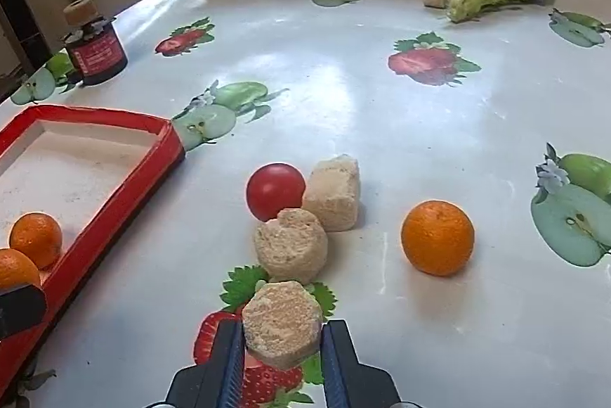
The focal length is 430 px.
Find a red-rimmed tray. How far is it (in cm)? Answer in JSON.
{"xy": [20, 172], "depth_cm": 33.8}
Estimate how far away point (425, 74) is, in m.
0.309
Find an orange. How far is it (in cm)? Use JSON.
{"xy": [437, 233], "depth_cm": 18.4}
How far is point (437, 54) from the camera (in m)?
0.326
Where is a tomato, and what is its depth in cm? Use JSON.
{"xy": [277, 185], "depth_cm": 22.4}
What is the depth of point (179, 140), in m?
0.286
